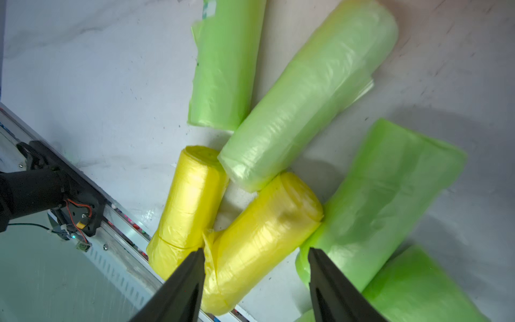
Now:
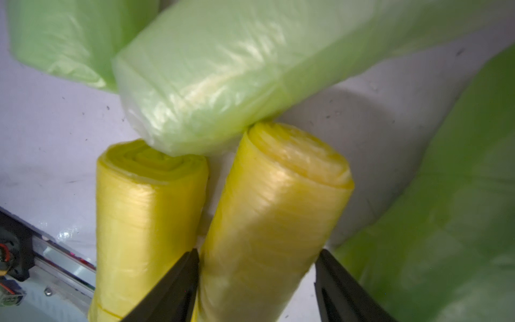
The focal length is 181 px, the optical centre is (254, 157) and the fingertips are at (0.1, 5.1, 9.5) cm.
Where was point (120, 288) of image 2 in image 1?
[176, 224]
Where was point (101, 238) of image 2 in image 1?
[174, 191]
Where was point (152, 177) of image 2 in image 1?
[207, 162]
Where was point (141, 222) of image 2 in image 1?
[199, 185]
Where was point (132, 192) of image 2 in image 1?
[198, 168]
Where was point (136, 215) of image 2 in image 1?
[197, 180]
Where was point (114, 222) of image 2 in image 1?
[185, 183]
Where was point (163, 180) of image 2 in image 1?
[212, 165]
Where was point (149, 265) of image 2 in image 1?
[196, 211]
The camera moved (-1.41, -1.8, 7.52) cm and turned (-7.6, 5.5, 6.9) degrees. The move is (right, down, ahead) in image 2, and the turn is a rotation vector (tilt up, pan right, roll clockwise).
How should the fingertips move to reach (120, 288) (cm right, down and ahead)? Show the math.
In image 1: (176, 224)
Lens distortion: small
Without the rotation = (176, 224) rotated by (7.6, -5.5, -6.9) degrees = (166, 210)
Disparity in y = 210 - 288 = -78 px
Pixels from centre = 210 - 157 = 53 px
Depth = (focal length * move down - pixels from centre * move ahead) / disparity = (181 * (-1.8) - 53 * 7.52) / (-78) = (-325.8 - 398.56) / (-78) = -724.36 / (-78) = 9.3 cm
Right of the camera ≈ -6.9 cm
Down from the camera ≈ 6.3 cm
From the fingertips = (right, down, depth) - fingertips = (-6.9, 6.3, 9.3) - (0.1, 5.1, 9.5) = (-7.0, 1.2, -0.2) cm
Would the fingertips close on that exact spot? no
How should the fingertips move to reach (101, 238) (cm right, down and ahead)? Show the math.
In image 1: (174, 191)
Lens distortion: small
Without the rotation = (174, 191) rotated by (7.6, -5.5, -6.9) degrees = (158, 178)
Disparity in y = 178 - 238 = -60 px
Pixels from centre = 178 - 157 = 21 px
Depth = (focal length * move down - pixels from centre * move ahead) / disparity = (181 * (-1.8) - 21 * 7.52) / (-60) = (-325.8 - 157.92) / (-60) = -483.72 / (-60) = 8.1 cm
Right of the camera ≈ -6.8 cm
Down from the camera ≈ 3.4 cm
From the fingertips = (right, down, depth) - fingertips = (-6.8, 3.4, 8.1) - (0.1, 5.1, 9.5) = (-6.9, -1.7, -1.4) cm
Would the fingertips close on that exact spot? no
